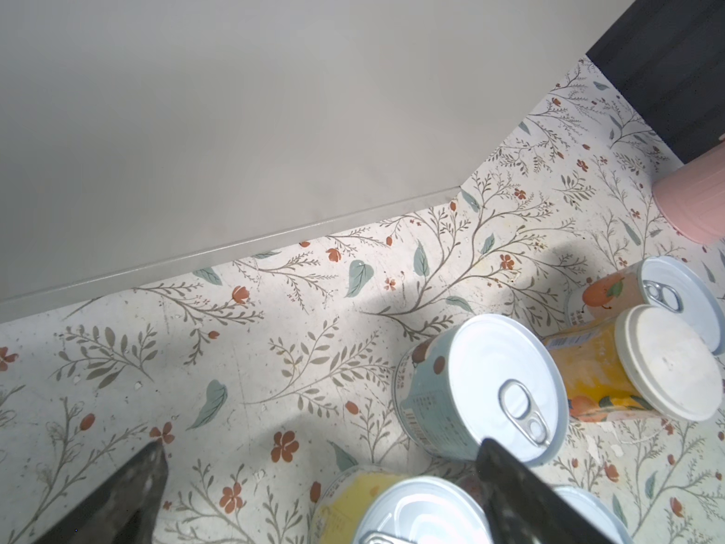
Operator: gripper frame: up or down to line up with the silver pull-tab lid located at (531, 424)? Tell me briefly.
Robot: You'd move down.
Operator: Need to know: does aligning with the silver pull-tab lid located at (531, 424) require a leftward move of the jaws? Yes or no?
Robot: No
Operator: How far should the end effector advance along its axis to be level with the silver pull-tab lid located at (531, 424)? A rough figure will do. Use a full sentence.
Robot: Depth-wise, along the approach, the silver pull-tab lid located at (531, 424) lies in front of the fingers by 53 mm.
